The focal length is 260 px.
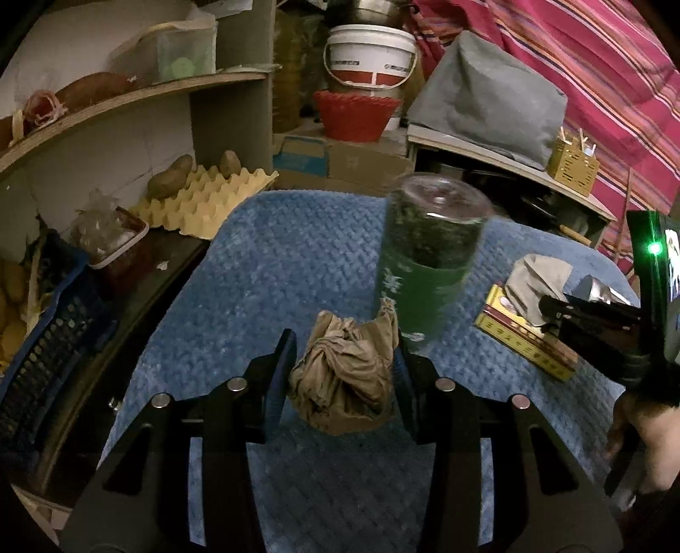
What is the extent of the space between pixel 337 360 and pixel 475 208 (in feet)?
0.320

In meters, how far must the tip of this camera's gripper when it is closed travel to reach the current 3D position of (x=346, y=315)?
0.087

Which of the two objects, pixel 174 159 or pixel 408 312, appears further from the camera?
pixel 174 159

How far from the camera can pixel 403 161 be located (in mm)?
548

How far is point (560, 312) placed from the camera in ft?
0.543

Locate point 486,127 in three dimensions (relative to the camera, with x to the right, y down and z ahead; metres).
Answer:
(0.439, -0.431, 0.615)

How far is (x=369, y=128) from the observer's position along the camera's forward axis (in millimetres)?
603

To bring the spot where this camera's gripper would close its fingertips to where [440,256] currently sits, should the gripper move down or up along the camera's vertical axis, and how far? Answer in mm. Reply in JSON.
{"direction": "up", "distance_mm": 42}

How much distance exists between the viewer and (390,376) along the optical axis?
0.097m

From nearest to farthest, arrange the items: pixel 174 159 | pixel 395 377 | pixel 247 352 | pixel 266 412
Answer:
1. pixel 266 412
2. pixel 395 377
3. pixel 247 352
4. pixel 174 159

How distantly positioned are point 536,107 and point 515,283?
68.4cm

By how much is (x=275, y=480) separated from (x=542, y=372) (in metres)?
0.238

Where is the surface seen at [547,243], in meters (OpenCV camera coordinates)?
(0.332, -0.045, 0.323)

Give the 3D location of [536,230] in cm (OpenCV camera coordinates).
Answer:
(32.6, -6.8, 34.5)

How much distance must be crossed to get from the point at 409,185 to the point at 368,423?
114mm

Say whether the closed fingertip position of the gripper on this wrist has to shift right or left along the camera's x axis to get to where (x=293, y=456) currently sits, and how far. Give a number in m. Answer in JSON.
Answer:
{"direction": "left", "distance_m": 0.029}

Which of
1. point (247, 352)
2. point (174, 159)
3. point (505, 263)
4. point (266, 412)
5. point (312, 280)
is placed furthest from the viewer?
point (174, 159)

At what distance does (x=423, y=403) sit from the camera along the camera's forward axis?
2.76 inches

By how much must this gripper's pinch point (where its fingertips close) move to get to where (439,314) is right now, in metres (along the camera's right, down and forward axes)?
(0.061, -0.008, 0.021)

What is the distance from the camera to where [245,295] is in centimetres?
22.5

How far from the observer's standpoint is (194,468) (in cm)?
11.3

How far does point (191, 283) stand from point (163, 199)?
39.3 cm

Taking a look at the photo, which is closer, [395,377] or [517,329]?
[395,377]

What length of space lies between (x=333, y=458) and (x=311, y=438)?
1.9 cm

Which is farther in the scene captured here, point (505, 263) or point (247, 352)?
point (505, 263)

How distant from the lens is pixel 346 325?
0.109 metres

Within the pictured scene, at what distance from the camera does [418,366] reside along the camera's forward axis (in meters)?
0.087
